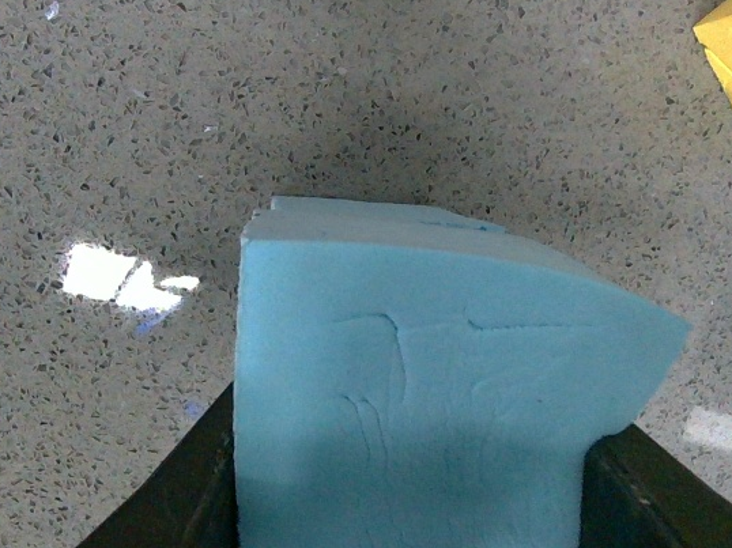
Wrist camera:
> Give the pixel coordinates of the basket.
Basket not visible.
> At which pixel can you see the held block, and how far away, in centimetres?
column 431, row 416, 7 centimeters
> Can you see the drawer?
No.
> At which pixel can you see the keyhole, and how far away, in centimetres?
No keyhole in view.
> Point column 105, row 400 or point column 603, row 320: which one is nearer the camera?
point column 603, row 320
